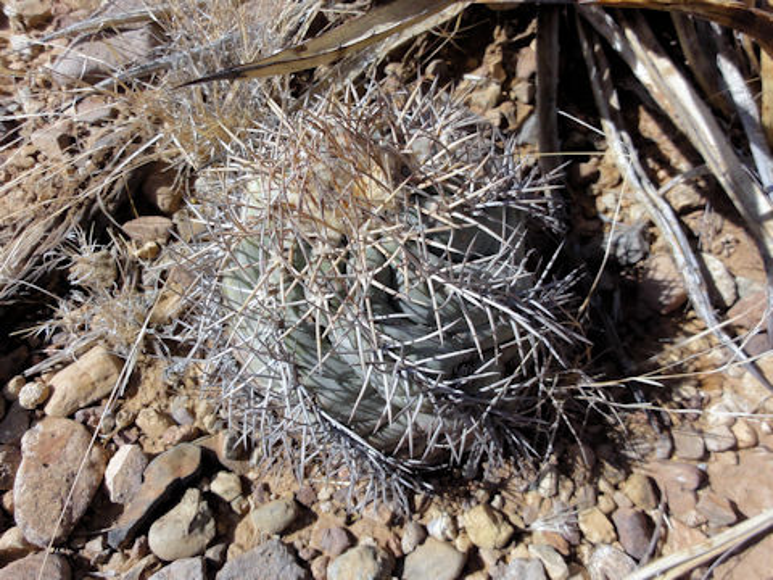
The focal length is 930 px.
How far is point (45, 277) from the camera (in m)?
0.368
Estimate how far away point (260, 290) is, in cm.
25.1
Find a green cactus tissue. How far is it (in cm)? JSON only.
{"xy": [388, 290], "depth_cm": 23.7}
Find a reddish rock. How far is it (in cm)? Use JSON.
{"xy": [55, 479], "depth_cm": 31.7}
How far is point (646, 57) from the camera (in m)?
0.337
